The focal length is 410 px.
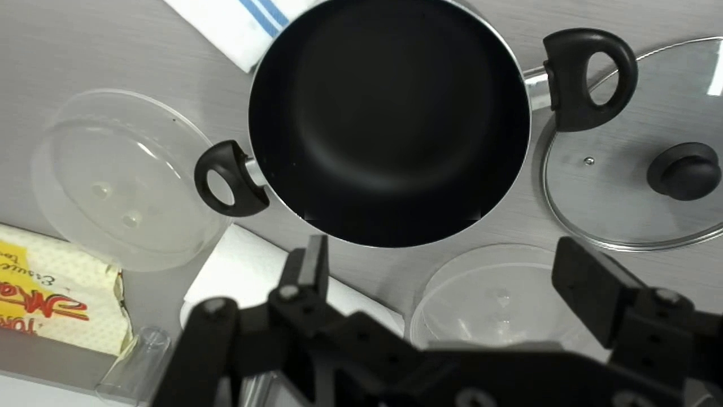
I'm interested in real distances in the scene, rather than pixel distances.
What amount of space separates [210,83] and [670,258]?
581mm

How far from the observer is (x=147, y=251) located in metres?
0.589

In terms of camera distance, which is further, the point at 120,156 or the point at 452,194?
the point at 120,156

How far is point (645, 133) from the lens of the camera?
1.402 feet

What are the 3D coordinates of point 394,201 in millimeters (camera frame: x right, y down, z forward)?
(38, -4, 490)

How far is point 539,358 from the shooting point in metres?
0.095

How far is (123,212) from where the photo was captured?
56.5 centimetres

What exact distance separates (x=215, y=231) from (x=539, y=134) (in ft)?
1.391

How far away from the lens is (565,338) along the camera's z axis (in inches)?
23.37

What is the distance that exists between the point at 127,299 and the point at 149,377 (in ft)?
0.427

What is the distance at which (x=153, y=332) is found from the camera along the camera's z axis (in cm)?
70.9

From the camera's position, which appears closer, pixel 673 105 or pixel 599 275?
pixel 599 275

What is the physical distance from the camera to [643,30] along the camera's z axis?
37.7 cm

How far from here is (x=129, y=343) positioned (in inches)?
28.47

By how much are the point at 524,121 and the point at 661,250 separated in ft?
0.966

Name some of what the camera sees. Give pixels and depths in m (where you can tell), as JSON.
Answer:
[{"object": "glass lid", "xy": [621, 210]}, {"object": "pot", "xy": [390, 113], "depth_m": 0.453}]

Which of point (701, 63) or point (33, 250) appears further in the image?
point (33, 250)

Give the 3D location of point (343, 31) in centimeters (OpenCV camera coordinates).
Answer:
(-1.9, -17.0, 40.7)
